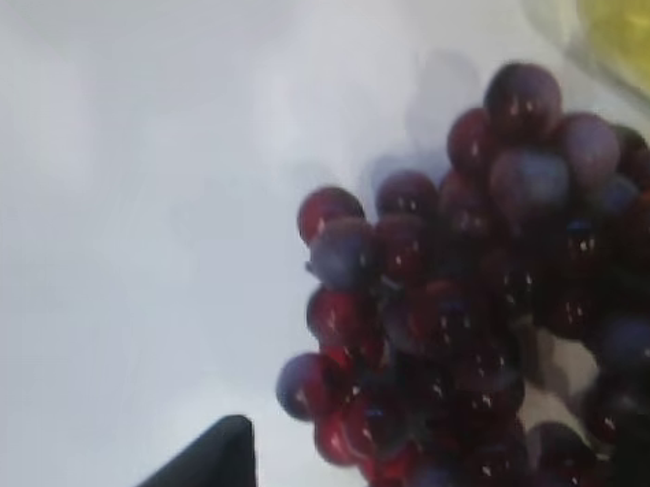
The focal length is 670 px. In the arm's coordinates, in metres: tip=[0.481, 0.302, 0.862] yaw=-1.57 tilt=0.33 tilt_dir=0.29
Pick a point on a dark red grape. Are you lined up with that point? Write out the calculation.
Dark red grape: at (501, 359)
Spot straight below the gripper: (448, 395)
Error right in the picture ≈ 0.013 m
Error up in the picture ≈ 0.011 m
Picture right, in the arm's axes = (cos(yaw), sin(yaw)) = (cos(-1.57), sin(-1.57)) = (0.001, -1.000)
Picture up, in the arm's axes = (-sin(yaw), cos(yaw)) = (1.000, 0.001)
Move = error right * picture right + error up * picture up = 0.013 * (0.001, -1.000) + 0.011 * (1.000, 0.001) = (0.011, -0.013) m
New position = tip + move = (0.481, 0.302) + (0.011, -0.013) = (0.492, 0.289) m
Length of the move = sqrt(0.011^2 + (-0.013)^2) = 0.017 m
Lined up (within 0.02 m)? 0.017 < 0.02, so yes
